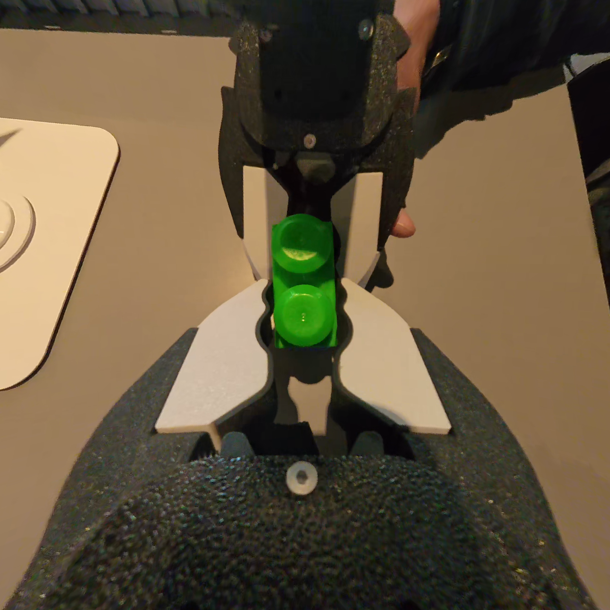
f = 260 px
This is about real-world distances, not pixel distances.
Query: how far apart the spot at pixel 293,107 and the spot at pixel 491,519
Result: Roughly 6.0 inches.
Query: As seen in the photo, which lies farther from the camera: the spot at pixel 191,187 or the spot at pixel 293,107?
Result: The spot at pixel 191,187.
Query: For this photo, is the spot at pixel 491,519 or the spot at pixel 443,34 closer to the camera?
Result: The spot at pixel 491,519.
Query: Say how far the spot at pixel 191,187 is from the spot at pixel 443,34.
Result: Roughly 8.3 inches.
Query: How far apart, point to point, are the spot at pixel 523,210 and the spot at pixel 256,37?
Result: Roughly 9.2 inches.
